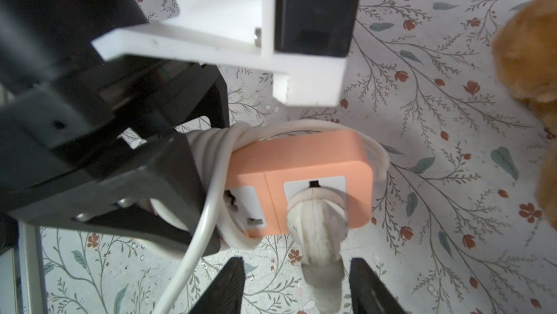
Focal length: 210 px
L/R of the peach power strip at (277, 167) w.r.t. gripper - Left
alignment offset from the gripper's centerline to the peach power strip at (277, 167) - Left 1.1 centimeters, up 3.2 centimeters
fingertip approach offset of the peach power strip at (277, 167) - 3.1 centimeters
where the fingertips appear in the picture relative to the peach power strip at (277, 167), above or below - Below
